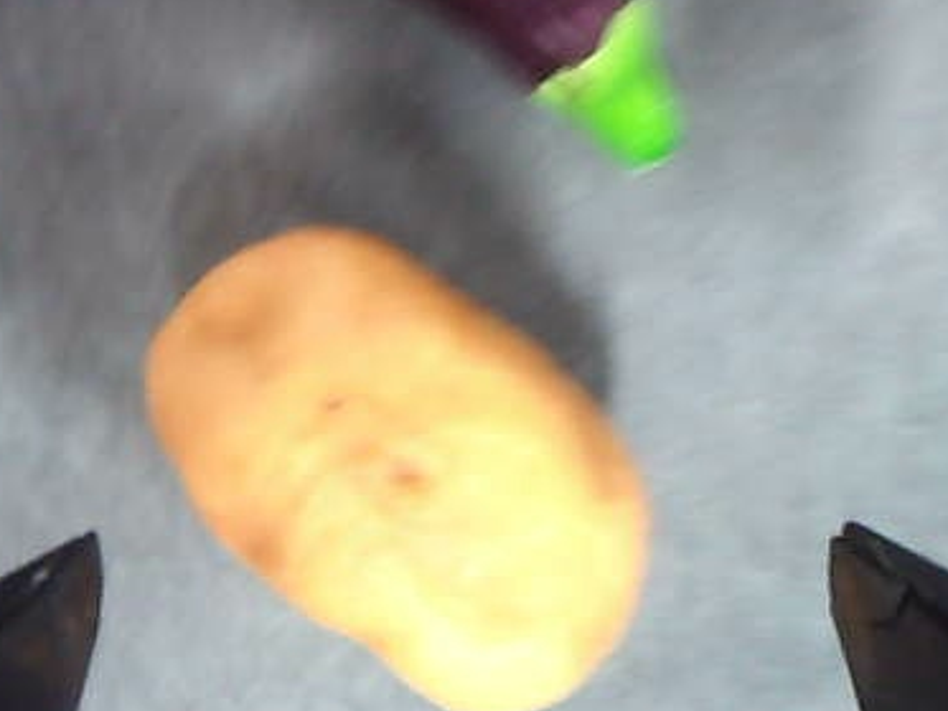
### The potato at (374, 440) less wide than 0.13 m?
yes

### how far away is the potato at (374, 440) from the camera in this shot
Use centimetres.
Roughly 17.8 cm.

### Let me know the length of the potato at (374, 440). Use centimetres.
close to 9.4 cm

